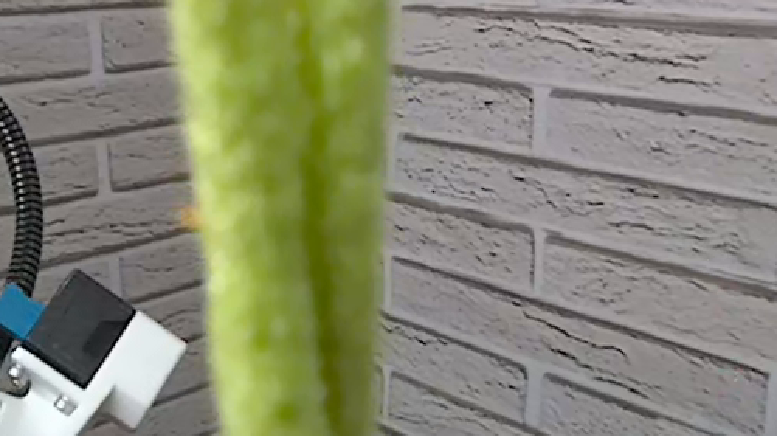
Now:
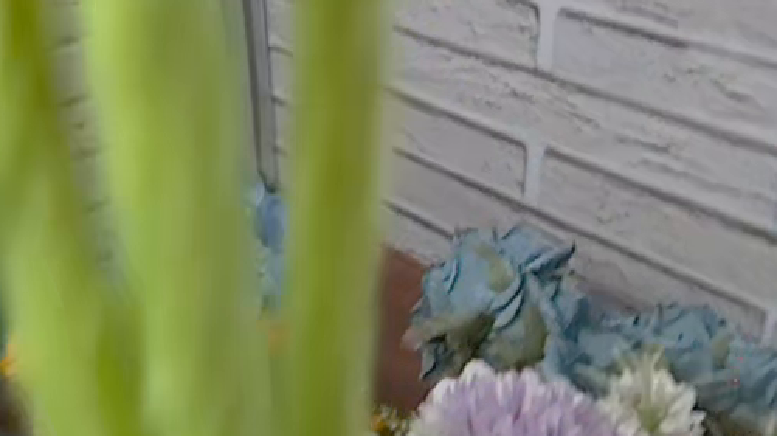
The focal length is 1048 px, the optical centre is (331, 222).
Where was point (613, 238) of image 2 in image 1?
out of view
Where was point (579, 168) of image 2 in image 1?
out of view
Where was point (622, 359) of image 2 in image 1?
out of view
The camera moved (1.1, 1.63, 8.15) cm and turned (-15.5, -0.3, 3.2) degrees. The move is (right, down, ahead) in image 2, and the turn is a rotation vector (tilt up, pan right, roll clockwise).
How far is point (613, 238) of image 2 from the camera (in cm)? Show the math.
In image 1: out of view, so can't triangulate
Estimated depth ~ 68.5 cm
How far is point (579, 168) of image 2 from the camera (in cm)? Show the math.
In image 1: out of view, so can't triangulate
Estimated depth ~ 68.9 cm
